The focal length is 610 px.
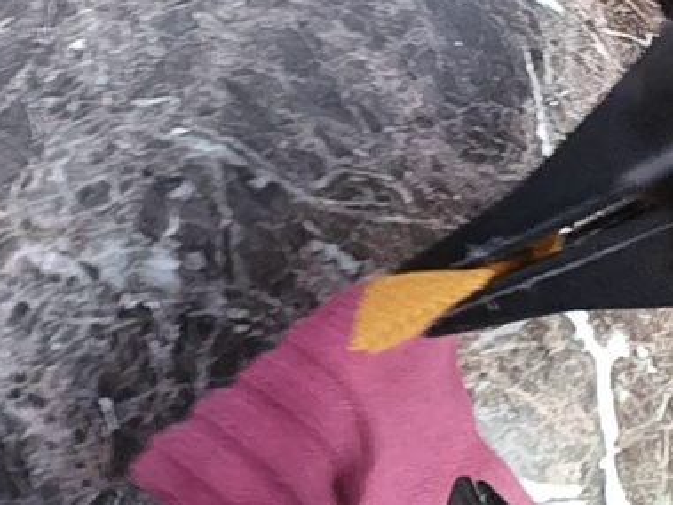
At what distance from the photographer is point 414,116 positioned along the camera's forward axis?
0.20 m

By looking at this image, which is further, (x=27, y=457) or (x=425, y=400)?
(x=425, y=400)

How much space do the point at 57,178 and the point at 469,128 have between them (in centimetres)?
13.6

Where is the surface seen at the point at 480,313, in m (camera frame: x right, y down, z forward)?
(0.028, 0.012, 0.117)

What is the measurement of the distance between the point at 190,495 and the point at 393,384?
5.9cm

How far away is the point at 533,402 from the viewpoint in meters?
0.18

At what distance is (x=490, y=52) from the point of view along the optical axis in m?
0.22

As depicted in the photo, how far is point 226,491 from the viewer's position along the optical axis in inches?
5.49

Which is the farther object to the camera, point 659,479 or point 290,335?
point 659,479

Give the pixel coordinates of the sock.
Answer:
(395, 432)

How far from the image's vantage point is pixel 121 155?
0.538ft

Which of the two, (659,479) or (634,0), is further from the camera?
(634,0)

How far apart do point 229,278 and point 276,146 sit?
0.04m

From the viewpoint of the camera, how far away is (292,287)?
6.62 inches

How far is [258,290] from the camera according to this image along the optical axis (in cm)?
16.5

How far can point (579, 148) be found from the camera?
9.8cm

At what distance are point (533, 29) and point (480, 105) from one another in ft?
0.19

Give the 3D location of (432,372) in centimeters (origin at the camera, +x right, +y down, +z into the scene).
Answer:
(2.6, 3.3, 16.3)
